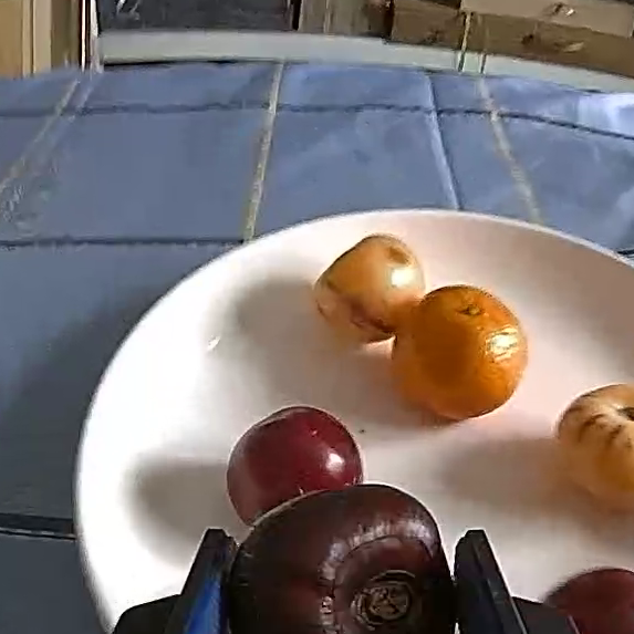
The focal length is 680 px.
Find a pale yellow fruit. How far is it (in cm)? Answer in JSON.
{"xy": [370, 290], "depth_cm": 23.8}
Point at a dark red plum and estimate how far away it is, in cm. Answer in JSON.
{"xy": [292, 461], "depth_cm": 18.5}
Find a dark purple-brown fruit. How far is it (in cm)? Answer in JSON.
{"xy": [342, 603], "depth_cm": 10.4}
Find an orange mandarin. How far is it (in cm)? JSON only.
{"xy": [458, 351], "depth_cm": 22.2}
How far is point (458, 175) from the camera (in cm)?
39.1
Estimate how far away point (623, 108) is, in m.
0.49
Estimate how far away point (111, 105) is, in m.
0.43
